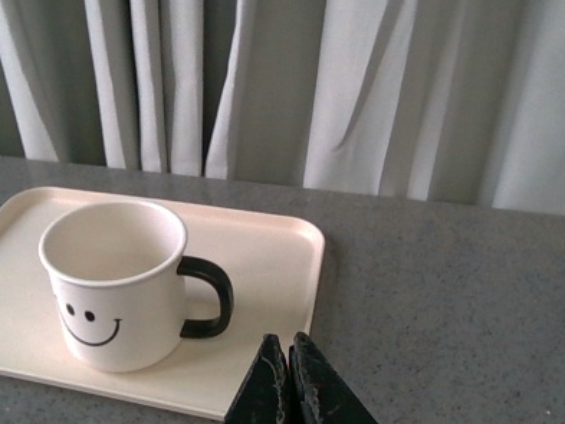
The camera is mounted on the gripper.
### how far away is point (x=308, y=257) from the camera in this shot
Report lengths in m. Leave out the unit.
0.502

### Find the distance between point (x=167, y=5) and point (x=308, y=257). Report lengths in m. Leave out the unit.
0.261

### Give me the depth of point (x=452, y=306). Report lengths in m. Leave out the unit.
0.459

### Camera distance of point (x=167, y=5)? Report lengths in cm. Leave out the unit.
51.6

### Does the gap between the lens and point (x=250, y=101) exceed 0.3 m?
Yes.

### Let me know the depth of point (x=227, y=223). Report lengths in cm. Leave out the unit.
54.1

